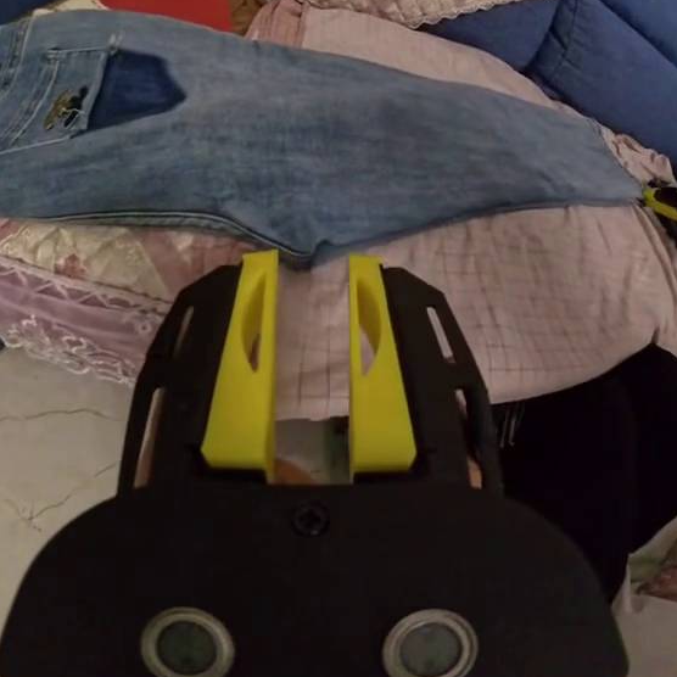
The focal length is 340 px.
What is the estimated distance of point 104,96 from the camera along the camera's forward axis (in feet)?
0.65

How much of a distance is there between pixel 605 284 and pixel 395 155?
29.4 centimetres

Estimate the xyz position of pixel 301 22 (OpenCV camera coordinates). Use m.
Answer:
(-0.051, -0.465, 0.366)

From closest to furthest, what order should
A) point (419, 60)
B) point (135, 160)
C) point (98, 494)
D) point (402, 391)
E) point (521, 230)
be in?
point (402, 391) → point (135, 160) → point (521, 230) → point (419, 60) → point (98, 494)

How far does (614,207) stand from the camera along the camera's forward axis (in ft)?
1.45

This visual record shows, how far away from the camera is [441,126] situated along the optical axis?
1.059ft

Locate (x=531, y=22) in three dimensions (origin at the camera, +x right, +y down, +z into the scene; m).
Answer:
(0.424, -0.612, 0.439)

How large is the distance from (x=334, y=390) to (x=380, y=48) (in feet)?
1.68

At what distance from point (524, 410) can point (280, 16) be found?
60.8 centimetres

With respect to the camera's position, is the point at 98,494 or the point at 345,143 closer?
the point at 345,143

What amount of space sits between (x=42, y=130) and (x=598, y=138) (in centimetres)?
97.0

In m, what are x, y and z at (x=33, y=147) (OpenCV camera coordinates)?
(-0.239, -0.133, 0.171)

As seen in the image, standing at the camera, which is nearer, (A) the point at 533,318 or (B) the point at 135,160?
(B) the point at 135,160

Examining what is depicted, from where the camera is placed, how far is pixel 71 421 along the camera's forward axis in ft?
1.90

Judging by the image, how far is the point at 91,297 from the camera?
205 millimetres

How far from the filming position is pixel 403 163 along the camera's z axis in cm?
28.5

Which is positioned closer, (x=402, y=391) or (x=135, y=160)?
(x=402, y=391)

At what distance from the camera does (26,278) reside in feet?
0.62

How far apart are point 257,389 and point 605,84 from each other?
3.217ft

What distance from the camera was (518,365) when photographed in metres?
0.24

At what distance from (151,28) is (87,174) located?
0.19 m

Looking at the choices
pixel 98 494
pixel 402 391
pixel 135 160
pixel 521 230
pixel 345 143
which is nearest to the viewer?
pixel 402 391

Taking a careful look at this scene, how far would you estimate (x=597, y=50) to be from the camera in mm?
457
